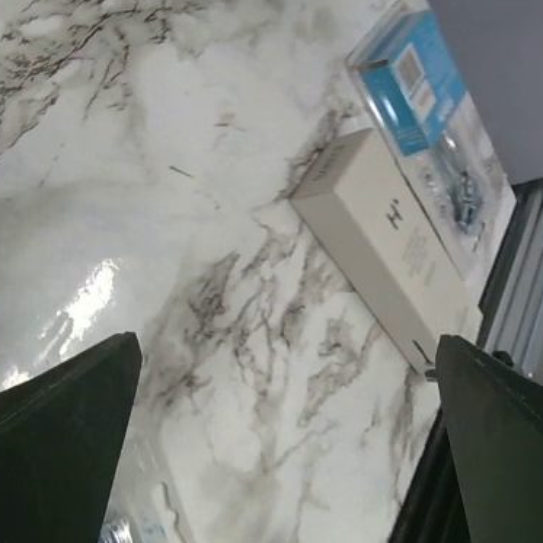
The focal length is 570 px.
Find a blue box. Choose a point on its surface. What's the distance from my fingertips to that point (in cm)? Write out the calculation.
Where the fingertips would meet: pixel (286, 348), depth ≈ 14.9 cm
Blue box: pixel (409, 73), depth ≈ 38.0 cm
Forward = object depth − fingertip depth = 38.0 − 14.9 = 23.1 cm
Right of the fingertips ≈ 7.2 cm
Down from the fingertips ≈ -15.4 cm
Distance = √(forward² + right² + down²) = √(23.1² + 7.2² + (-15.4)²) = 28.7 cm
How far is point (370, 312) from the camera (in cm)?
36.4
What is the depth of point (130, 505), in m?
0.23
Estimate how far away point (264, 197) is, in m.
0.30
